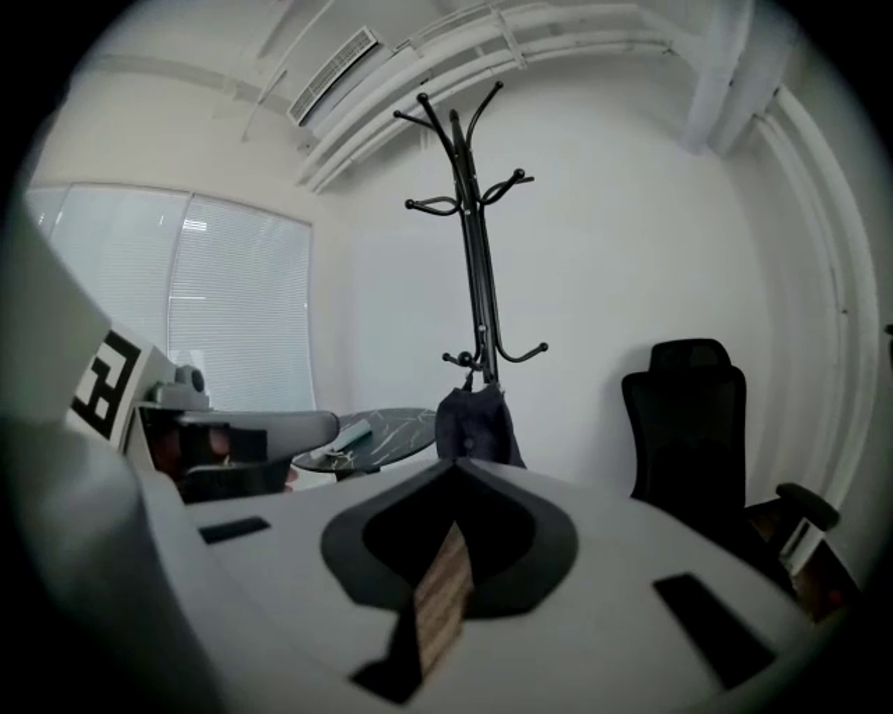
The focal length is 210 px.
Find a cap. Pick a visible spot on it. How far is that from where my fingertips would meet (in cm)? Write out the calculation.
Where the fingertips would meet: at (436, 453), depth ≈ 10.7 cm
Cap: at (475, 423), depth ≈ 32.0 cm
Forward = object depth − fingertip depth = 32.0 − 10.7 = 21.3 cm
Right of the fingertips ≈ 4.6 cm
Down from the fingertips ≈ 5.5 cm
Straight-line distance = √(forward² + right² + down²) = √(21.3² + 4.6² + 5.5²) = 22.5 cm
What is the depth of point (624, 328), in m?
0.744
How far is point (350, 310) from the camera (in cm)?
165.0
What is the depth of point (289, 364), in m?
1.427
